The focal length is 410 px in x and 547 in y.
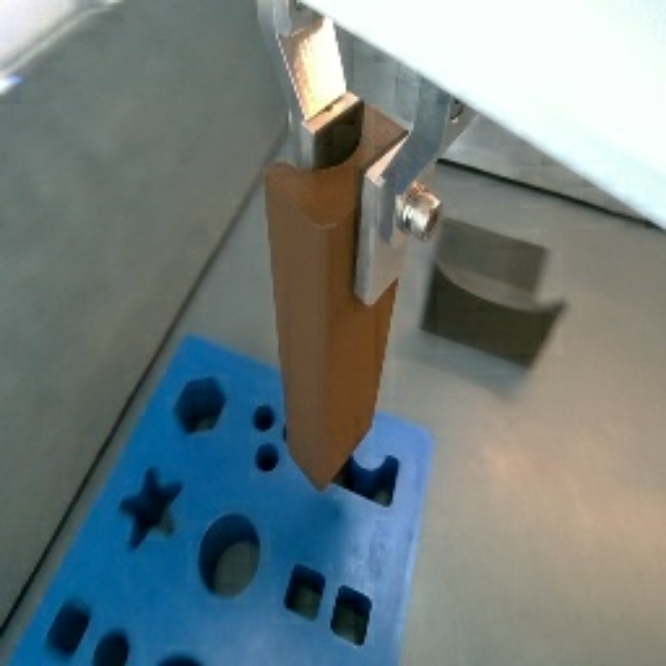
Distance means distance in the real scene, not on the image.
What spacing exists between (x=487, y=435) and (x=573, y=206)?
31.2 centimetres

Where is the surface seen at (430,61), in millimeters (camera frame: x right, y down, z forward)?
(20, -40, 78)

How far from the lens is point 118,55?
0.374m

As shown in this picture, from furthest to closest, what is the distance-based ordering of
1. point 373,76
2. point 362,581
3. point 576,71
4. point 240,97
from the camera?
point 373,76
point 240,97
point 362,581
point 576,71

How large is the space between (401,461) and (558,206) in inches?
15.44

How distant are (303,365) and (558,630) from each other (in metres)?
0.277

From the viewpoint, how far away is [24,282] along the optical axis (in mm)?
314

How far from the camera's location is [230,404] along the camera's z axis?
1.110 feet

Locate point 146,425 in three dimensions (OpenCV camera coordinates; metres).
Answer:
(-0.144, 0.054, 0.329)

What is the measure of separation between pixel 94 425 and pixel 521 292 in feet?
1.470

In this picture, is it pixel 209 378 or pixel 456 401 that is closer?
pixel 209 378

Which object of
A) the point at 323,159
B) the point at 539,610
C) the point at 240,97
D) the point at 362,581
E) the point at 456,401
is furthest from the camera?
the point at 240,97

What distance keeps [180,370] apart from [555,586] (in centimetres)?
33.5

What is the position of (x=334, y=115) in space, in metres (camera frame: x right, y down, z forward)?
(0.003, -0.053, 0.130)

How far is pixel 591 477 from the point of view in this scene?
363 millimetres

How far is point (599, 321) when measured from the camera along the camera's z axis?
1.471 ft

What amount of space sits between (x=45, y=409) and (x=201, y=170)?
0.251 m

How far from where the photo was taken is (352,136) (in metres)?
0.139

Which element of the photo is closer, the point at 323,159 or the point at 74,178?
the point at 323,159

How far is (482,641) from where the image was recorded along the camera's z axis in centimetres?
30.2

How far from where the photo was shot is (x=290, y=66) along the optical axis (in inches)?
4.65

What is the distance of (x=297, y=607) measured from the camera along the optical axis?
0.301 metres

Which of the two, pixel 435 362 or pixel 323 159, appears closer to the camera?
pixel 323 159
